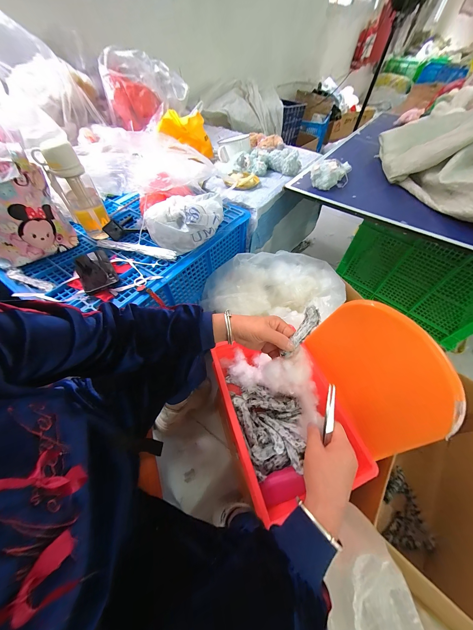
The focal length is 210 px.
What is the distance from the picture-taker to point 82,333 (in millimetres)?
306

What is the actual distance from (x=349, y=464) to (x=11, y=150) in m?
0.853

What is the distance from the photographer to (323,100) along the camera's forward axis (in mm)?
2001

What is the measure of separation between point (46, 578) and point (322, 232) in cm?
178.9

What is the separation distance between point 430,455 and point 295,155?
4.080ft

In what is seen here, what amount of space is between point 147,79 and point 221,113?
19.25 inches

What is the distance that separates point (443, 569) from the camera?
0.544 metres

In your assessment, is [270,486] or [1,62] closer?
[270,486]

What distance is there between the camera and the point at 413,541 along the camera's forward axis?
1.996 feet

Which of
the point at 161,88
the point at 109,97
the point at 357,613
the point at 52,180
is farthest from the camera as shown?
the point at 161,88

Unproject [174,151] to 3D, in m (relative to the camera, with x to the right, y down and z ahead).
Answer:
(-0.223, -0.589, 0.761)

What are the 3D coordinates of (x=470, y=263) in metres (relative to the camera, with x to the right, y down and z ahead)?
(0.854, -0.187, 0.771)

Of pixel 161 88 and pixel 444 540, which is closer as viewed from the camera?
pixel 444 540

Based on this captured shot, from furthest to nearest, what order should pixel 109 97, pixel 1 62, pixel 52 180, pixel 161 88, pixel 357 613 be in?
pixel 161 88 → pixel 109 97 → pixel 1 62 → pixel 52 180 → pixel 357 613

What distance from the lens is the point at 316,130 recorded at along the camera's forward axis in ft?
6.846

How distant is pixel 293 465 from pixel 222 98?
189.5 cm

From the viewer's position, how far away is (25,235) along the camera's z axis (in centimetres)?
50.4

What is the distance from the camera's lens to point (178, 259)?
587mm

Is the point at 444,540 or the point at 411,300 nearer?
the point at 444,540

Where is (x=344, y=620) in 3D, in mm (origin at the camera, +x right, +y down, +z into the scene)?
(161, 456, 315)

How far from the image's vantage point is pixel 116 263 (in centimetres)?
57.2

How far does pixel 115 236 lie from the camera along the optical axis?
0.663 meters

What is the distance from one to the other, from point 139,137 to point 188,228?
0.385m
